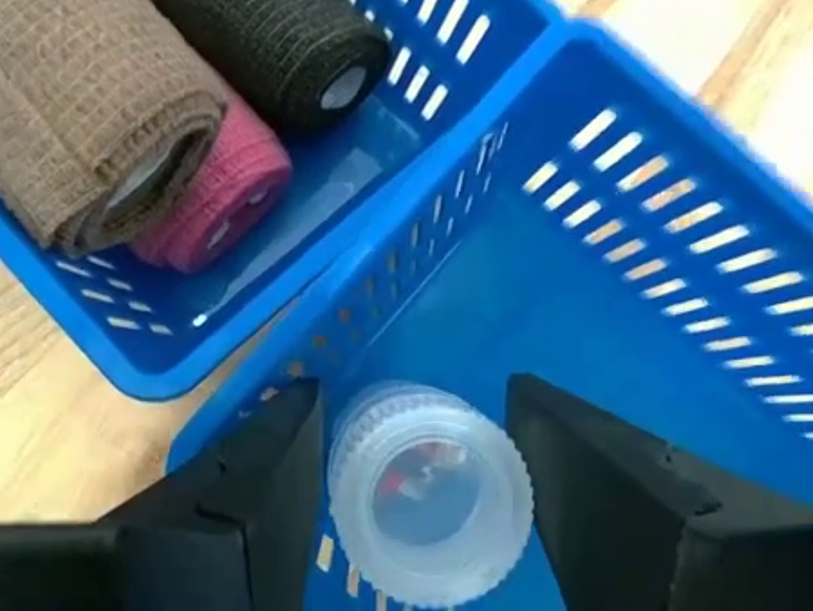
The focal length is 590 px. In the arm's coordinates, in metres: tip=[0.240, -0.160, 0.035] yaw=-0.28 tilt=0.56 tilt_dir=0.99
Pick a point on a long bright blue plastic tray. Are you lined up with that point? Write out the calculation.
Long bright blue plastic tray: pixel (719, 304)
Where the gripper would land: (416, 393)
Gap right in the picture ≈ 0.093 m
Gap up in the picture ≈ 0.023 m
Picture right, in the arm's axes = (cos(yaw), sin(yaw)) = (cos(-0.28), sin(-0.28)) = (0.961, -0.276)
Picture up, in the arm's axes = (-sin(yaw), cos(yaw)) = (0.276, 0.961)
Move = gap right × picture right + gap up × picture up = 0.093 × (0.961, -0.276) + 0.023 × (0.276, 0.961) = (0.096, -0.004) m
Goal = tip + move = (0.240, -0.160) + (0.096, -0.004) = (0.336, -0.164) m
Length of the move = √(0.096² + (-0.004)²) = 0.096 m
Lined up (within 0.02 m)? 0.096 ≥ 0.02, so no
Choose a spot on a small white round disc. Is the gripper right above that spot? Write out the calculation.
Small white round disc: pixel (425, 496)
Where the gripper would land: (416, 393)
Gap right in the picture ≈ -0.001 m
Gap up in the picture ≈ -0.018 m
Picture right, in the arm's axes = (cos(yaw), sin(yaw)) = (cos(-0.28), sin(-0.28)) = (0.961, -0.276)
Picture up, in the arm's axes = (-sin(yaw), cos(yaw)) = (0.276, 0.961)
Move = gap right × picture right + gap up × picture up = -0.001 × (0.961, -0.276) + (-0.018) × (0.276, 0.961) = (-0.006, -0.017) m
Goal = tip + move = (0.240, -0.160) + (-0.006, -0.017) = (0.234, -0.177) m
Length of the move = √((-0.006)² + (-0.017)²) = 0.018 m
Lined up (within 0.02 m)? 0.018 < 0.02, so yes
